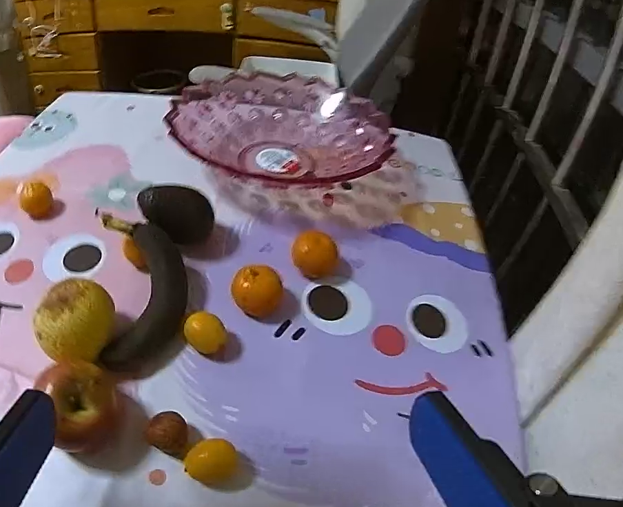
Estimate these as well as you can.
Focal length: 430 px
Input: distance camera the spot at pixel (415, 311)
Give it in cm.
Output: The spot at pixel (415, 311) sits about 39.7 cm away.
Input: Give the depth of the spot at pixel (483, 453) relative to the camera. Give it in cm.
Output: 8.8 cm from the camera.
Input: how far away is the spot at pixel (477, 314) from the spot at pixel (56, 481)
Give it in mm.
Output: 405 mm
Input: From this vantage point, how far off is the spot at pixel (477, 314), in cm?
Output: Around 40.7 cm.
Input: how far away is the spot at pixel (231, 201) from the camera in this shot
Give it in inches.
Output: Roughly 18.3 in.
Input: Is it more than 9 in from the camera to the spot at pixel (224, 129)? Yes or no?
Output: Yes
